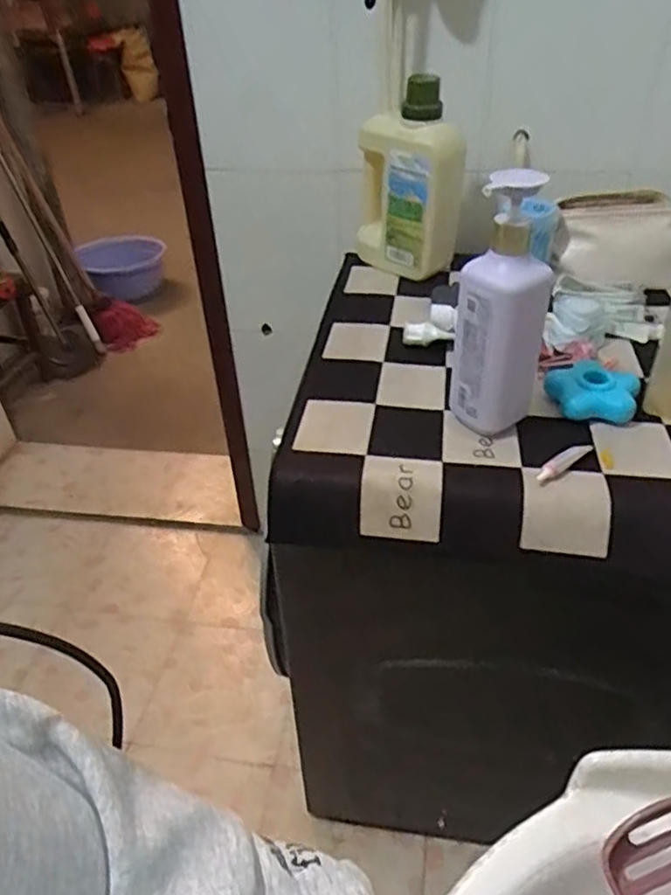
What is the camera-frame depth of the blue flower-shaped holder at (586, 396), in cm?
73.9
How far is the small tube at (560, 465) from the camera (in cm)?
66.1
